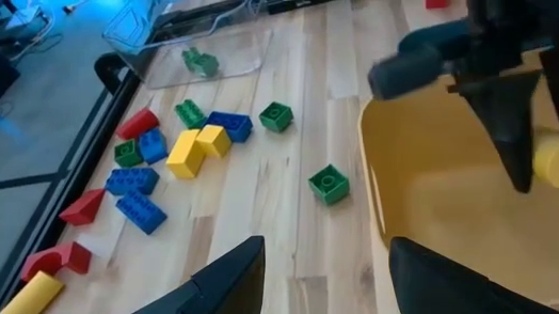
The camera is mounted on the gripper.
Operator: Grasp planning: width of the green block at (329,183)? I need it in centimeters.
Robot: 3.7 cm
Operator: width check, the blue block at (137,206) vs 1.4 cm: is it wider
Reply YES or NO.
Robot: YES
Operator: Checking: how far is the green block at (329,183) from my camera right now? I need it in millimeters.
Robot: 374 mm
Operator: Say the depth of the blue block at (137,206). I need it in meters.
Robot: 0.418 m
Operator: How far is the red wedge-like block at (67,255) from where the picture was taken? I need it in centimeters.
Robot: 38.5 cm
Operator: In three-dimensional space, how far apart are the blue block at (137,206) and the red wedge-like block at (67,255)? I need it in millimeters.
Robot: 90 mm
